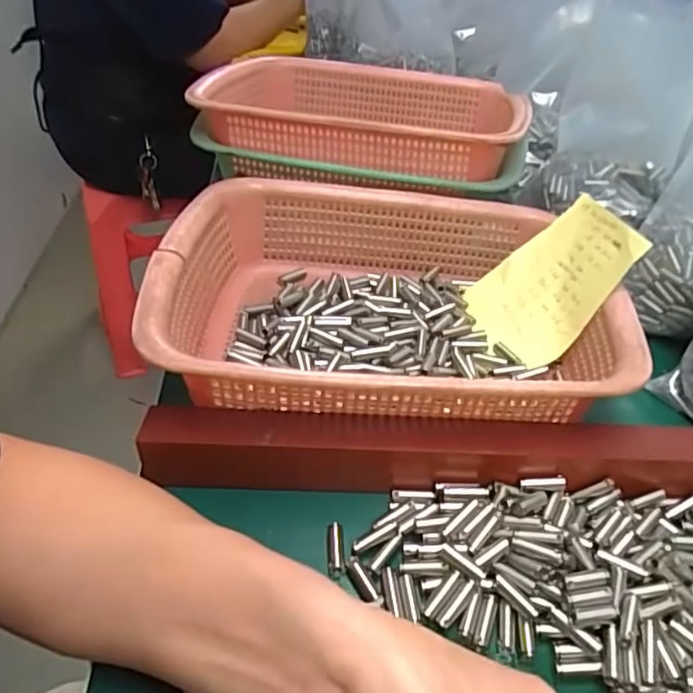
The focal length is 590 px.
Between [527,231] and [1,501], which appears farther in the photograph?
[527,231]

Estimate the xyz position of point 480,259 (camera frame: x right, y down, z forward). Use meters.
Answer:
(0.115, -0.075, 0.488)

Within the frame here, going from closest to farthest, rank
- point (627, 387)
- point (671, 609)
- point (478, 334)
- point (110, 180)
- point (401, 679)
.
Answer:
point (401, 679) → point (671, 609) → point (627, 387) → point (478, 334) → point (110, 180)

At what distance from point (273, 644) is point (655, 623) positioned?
17.9 cm

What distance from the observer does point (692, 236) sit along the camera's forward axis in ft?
1.38

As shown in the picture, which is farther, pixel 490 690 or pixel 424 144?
pixel 424 144

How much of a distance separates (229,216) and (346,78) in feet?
0.91

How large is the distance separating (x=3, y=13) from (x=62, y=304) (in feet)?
2.66

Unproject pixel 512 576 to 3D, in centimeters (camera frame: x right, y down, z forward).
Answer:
(8.4, 11.3, 29.4)

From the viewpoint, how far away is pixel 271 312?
1.438 ft

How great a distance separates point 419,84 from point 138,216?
814 mm

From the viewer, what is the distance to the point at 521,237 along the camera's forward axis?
18.58 inches

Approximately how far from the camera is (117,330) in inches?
55.45

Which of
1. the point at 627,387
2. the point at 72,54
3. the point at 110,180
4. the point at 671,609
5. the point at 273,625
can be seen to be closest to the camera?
the point at 273,625

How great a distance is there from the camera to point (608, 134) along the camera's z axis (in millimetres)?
486

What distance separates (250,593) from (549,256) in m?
0.33

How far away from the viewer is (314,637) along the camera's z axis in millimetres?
209

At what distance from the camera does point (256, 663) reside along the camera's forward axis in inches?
8.75

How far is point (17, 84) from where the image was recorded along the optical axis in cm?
119.5

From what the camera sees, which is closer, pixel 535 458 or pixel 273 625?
pixel 273 625

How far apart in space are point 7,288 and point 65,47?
2.865 feet

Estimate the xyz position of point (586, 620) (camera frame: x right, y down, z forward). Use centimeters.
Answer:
(11.1, 12.5, 27.0)

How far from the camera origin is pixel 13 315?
1747 mm
